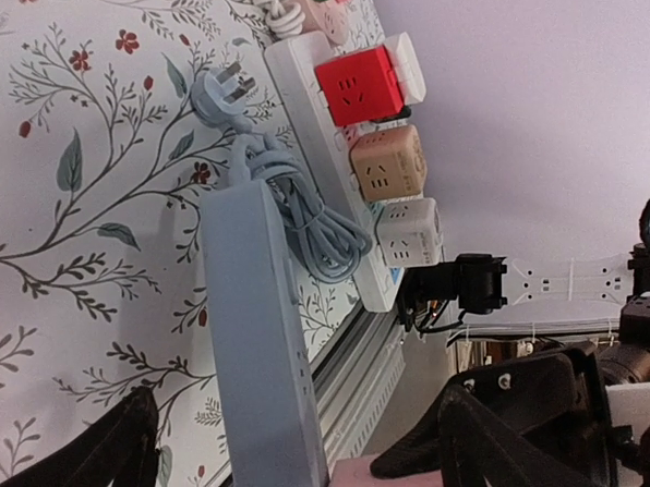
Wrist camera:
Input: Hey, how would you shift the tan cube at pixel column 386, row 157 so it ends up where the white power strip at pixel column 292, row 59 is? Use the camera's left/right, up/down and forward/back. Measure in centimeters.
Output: Left 8.4 centimeters / up 7.6 centimeters / back 3.8 centimeters.
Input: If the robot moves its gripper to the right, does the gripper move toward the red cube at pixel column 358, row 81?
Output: Yep.
